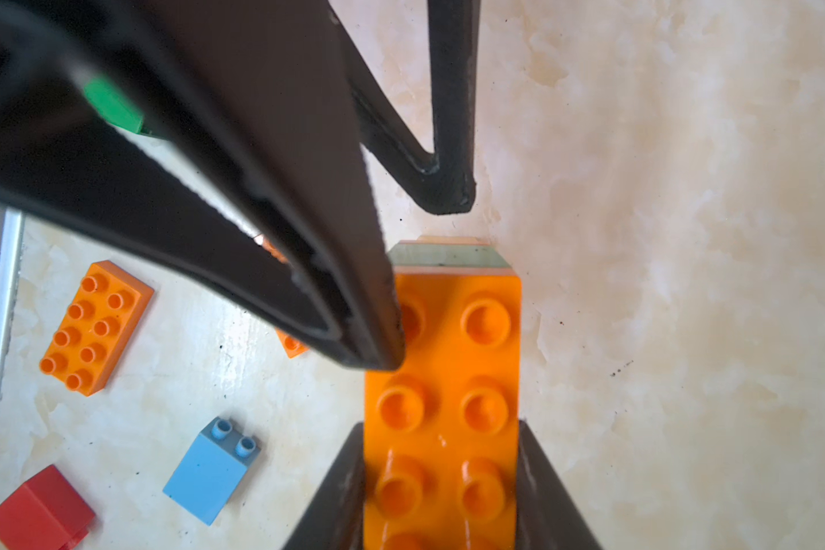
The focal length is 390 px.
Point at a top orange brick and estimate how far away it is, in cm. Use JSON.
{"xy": [109, 304], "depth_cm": 20.8}
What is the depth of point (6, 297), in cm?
22.2
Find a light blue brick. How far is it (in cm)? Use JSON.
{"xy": [220, 457], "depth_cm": 20.8}
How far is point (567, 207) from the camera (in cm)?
21.4
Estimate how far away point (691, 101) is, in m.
0.210
